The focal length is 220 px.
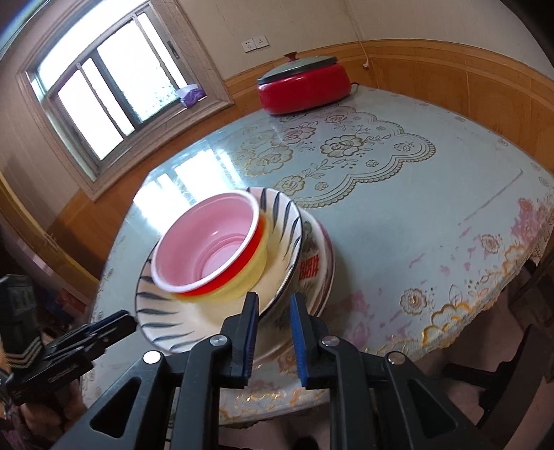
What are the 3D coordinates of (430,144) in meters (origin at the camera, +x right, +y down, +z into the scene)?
(0.275, -0.151, 0.304)

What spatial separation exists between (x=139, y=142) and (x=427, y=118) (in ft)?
5.537

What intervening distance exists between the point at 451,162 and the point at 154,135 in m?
1.654

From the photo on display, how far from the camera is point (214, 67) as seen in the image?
1.128 m

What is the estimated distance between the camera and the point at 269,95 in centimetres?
60.8

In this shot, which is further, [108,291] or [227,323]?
[108,291]

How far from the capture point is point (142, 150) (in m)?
1.328

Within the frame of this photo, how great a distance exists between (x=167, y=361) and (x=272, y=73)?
74.3 centimetres

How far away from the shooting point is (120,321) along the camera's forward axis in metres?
0.156

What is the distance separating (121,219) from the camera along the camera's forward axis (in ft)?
5.180

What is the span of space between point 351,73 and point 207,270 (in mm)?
1769

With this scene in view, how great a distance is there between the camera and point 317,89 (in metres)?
0.557

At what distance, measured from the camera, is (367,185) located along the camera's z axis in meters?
0.290

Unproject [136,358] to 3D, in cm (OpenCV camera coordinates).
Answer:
(-19.8, 18.3, 21.7)

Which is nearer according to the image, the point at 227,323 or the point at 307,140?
the point at 227,323

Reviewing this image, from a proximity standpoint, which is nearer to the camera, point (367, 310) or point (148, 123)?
point (367, 310)

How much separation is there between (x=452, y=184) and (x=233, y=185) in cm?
38.8

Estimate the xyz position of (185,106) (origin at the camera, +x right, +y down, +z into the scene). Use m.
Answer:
(-0.632, -0.840, 1.269)

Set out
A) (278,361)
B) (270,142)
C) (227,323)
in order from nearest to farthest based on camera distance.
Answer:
(227,323)
(278,361)
(270,142)

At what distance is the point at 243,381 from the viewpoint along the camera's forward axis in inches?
2.42

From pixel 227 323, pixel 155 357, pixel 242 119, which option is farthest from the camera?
pixel 242 119

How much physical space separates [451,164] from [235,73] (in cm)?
141.8

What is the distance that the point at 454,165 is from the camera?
9.83 inches
